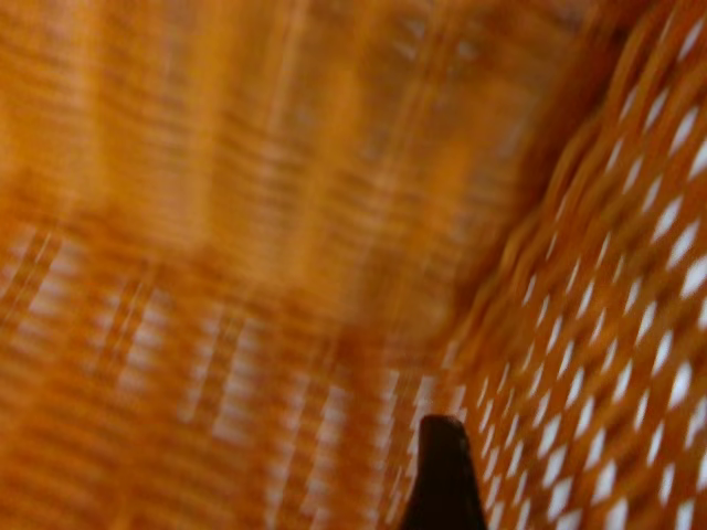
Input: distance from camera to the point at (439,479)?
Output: Close to 9.8 cm.
